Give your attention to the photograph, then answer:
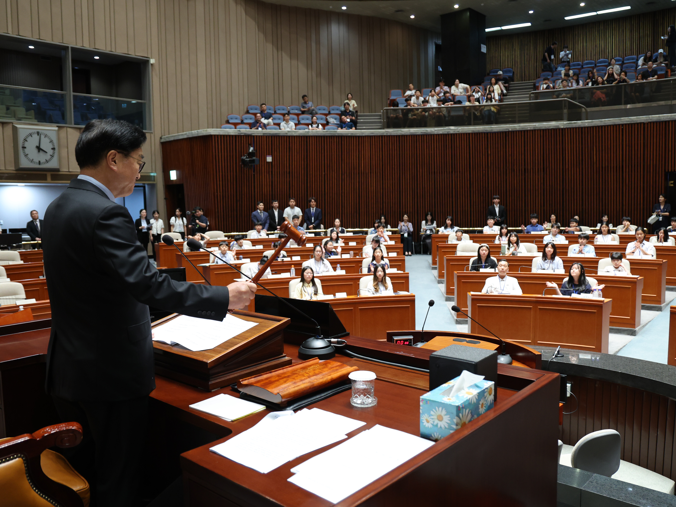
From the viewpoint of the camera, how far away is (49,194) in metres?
14.2

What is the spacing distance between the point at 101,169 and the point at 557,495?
2032mm

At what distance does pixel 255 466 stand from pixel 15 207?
14.8m

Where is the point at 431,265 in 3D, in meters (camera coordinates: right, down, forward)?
(2.15, 0.27, 12.61)

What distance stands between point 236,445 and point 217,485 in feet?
0.46

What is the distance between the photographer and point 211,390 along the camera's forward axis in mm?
1717

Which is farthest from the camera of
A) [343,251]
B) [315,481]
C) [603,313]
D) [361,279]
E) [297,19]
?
[297,19]

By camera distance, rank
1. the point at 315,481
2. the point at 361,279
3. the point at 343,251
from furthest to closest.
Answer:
the point at 343,251, the point at 361,279, the point at 315,481

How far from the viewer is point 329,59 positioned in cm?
1820

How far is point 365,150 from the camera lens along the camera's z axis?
15.6 metres

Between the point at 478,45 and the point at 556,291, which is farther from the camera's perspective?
the point at 478,45

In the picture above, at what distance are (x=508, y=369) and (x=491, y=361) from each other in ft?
0.74

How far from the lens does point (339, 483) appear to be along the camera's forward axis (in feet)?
3.70

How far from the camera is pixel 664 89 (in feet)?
43.0

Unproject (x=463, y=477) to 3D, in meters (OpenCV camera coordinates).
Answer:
(0.29, 0.53, 1.29)

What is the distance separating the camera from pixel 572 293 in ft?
22.1

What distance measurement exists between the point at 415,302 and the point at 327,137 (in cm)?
854

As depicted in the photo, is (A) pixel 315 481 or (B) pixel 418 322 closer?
(A) pixel 315 481

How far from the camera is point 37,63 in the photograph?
14.6 meters

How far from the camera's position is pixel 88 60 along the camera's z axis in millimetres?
14842

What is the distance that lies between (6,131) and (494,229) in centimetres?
1166

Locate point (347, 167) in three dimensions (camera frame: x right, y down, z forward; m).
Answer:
(0.27, -2.45, 15.62)

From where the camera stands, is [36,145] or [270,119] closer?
[36,145]
